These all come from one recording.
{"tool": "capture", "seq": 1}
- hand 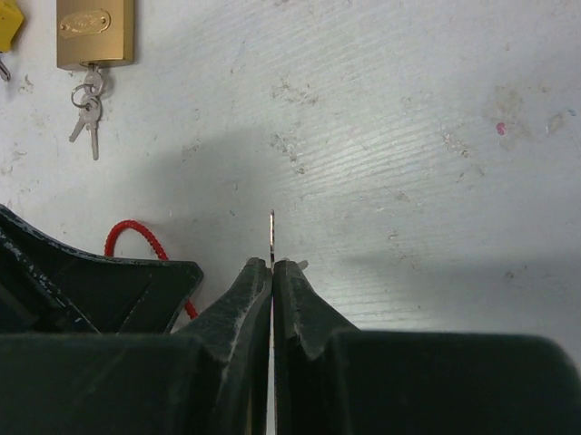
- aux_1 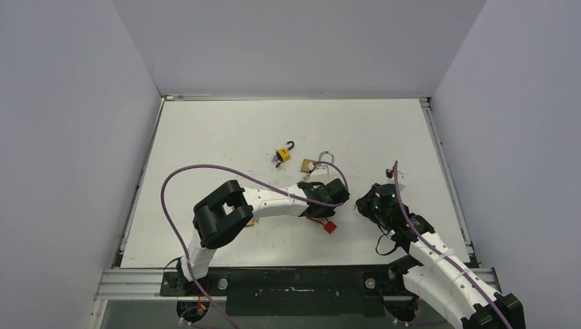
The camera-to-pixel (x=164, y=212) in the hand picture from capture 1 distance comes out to twenty-six centimetres.
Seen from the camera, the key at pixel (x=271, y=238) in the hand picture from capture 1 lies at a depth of twenty-three centimetres.
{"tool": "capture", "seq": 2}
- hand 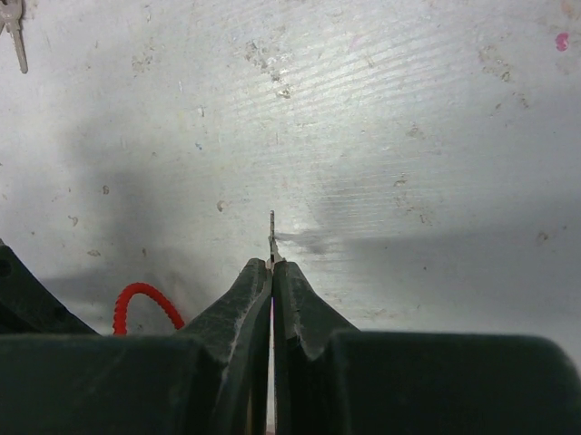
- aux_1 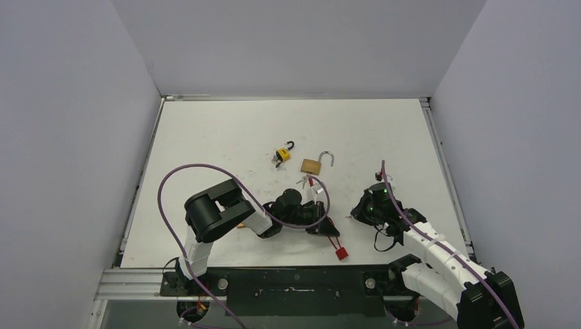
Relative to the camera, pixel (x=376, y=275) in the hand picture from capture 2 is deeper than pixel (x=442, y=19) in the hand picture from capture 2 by three centimetres.
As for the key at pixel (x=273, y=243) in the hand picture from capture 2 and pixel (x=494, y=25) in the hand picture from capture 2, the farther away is the key at pixel (x=273, y=243) in the hand picture from capture 2.
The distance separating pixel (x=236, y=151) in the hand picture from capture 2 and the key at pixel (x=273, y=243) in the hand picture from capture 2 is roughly five centimetres.
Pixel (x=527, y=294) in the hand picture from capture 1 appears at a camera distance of eighteen centimetres.
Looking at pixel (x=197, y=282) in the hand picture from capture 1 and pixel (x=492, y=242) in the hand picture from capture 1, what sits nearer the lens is pixel (x=492, y=242) in the hand picture from capture 1.
